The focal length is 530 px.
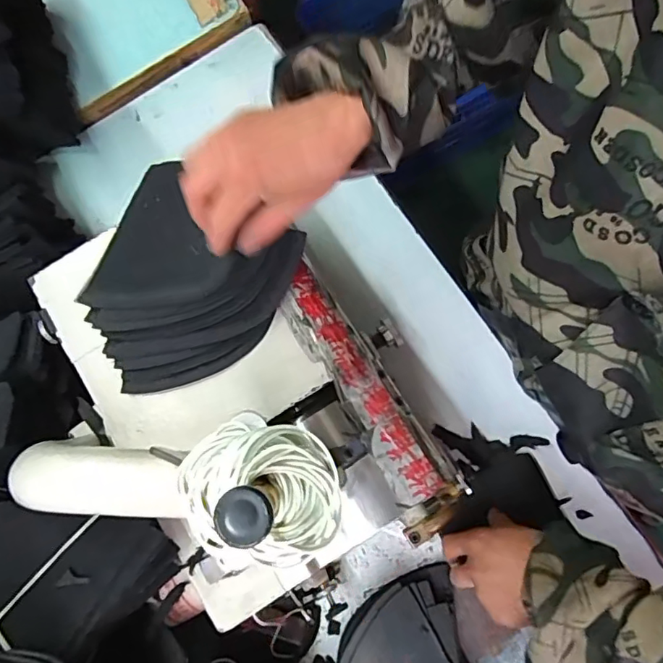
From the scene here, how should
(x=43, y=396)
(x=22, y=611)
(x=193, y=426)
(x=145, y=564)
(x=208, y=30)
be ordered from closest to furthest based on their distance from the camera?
(x=22, y=611)
(x=145, y=564)
(x=193, y=426)
(x=43, y=396)
(x=208, y=30)

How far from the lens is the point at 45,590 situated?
1.113 ft

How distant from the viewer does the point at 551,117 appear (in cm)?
31.6

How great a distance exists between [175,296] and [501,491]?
0.381 m

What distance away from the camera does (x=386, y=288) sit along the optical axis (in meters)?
0.596

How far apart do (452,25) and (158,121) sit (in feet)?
1.405

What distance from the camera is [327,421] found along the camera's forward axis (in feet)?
1.403

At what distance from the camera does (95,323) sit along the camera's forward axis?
42.4 centimetres

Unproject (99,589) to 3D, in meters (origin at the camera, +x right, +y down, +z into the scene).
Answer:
(-0.153, 0.171, 0.351)

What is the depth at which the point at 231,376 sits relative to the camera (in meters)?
0.440

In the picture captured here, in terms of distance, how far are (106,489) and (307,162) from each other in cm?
24.1

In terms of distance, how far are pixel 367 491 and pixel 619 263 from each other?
0.800 ft

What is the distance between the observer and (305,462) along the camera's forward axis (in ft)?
0.818

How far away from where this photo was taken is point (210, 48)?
658mm

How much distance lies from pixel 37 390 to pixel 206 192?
0.264 metres

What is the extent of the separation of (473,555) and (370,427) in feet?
0.501

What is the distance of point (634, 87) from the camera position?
0.254 metres

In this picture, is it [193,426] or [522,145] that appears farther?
[193,426]

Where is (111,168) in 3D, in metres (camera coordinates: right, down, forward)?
(-0.268, -0.198, 0.644)

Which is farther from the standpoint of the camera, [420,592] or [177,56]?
[177,56]

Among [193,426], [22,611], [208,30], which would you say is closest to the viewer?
[22,611]

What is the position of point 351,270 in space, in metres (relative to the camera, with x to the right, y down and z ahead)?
(0.023, -0.069, 0.600)

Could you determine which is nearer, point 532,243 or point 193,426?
point 532,243
